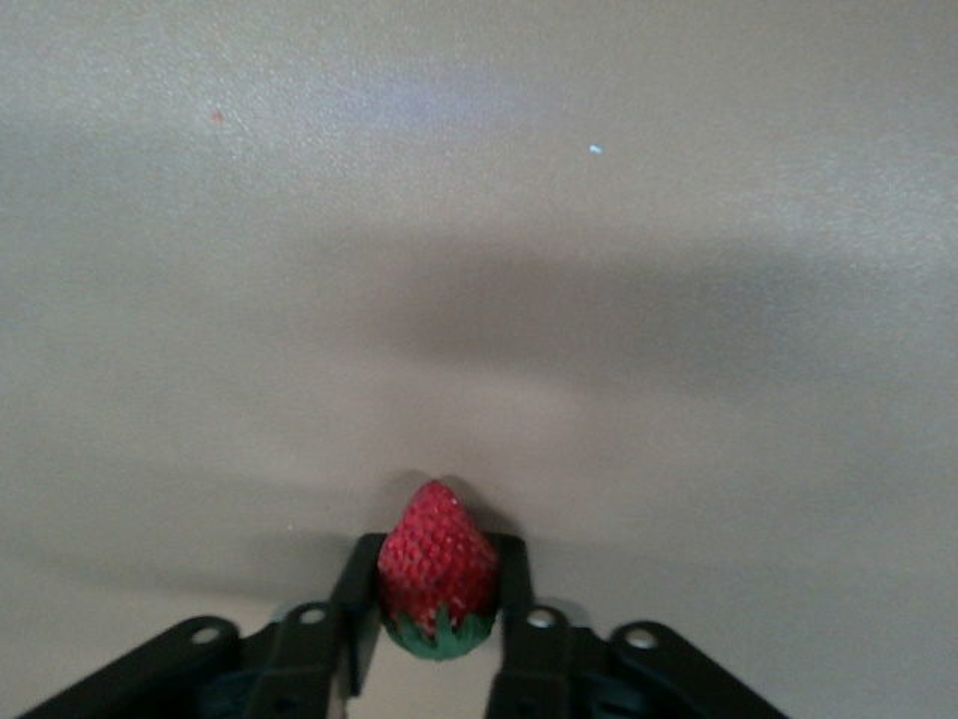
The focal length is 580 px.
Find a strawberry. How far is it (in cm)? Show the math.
Pixel: (437, 565)
Edge pixels: (395, 527), (479, 642)
Span in the image = √((479 − 395)² + (642 − 527)²) = 142 px
Actual span ≈ 3.2 cm
Distance = focal length × actual span ÷ span in the image = 580 × 3.2 ÷ 142 = 13.1 cm
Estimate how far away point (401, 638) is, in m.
0.131
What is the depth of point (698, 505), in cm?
15.2
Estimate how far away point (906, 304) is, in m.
0.138
